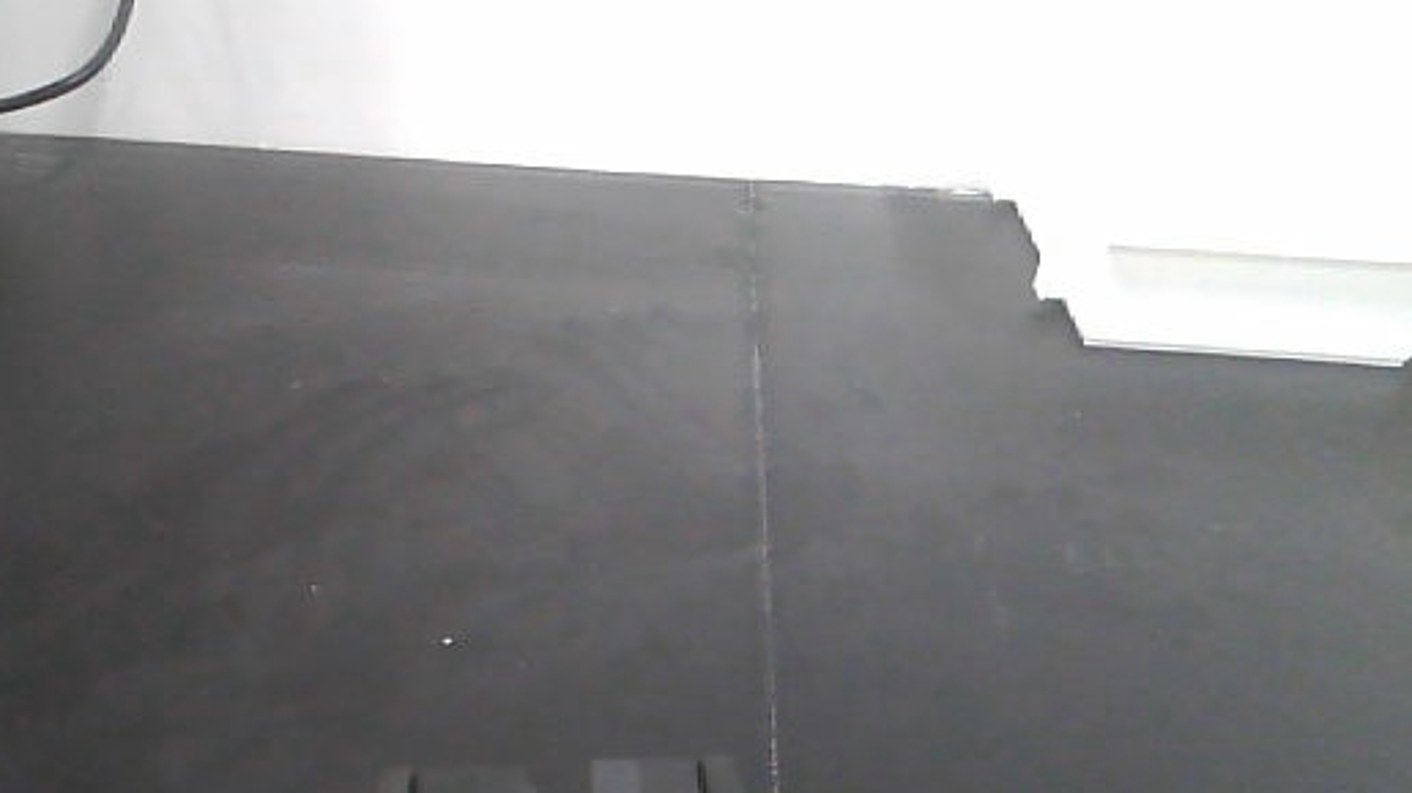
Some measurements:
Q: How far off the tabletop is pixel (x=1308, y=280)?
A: ~41 mm
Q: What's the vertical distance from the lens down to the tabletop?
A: ~238 mm
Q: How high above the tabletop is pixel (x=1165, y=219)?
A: ~61 mm
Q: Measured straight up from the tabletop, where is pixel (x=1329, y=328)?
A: ~17 mm
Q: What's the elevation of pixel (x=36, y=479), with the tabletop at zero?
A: ~0 mm
